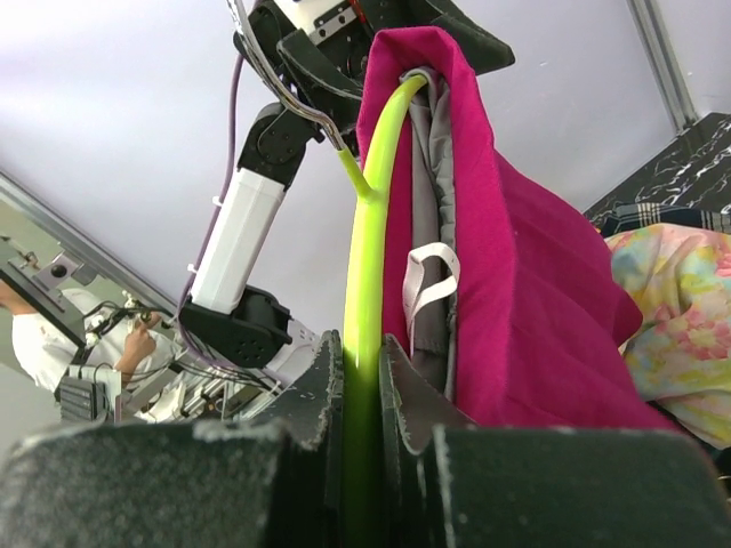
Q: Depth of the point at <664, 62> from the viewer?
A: 836 millimeters
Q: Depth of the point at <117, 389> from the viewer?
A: 748 millimeters
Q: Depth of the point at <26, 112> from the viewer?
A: 689 millimeters
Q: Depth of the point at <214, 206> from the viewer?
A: 811 millimeters
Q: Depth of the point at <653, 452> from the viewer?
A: 32 millimeters
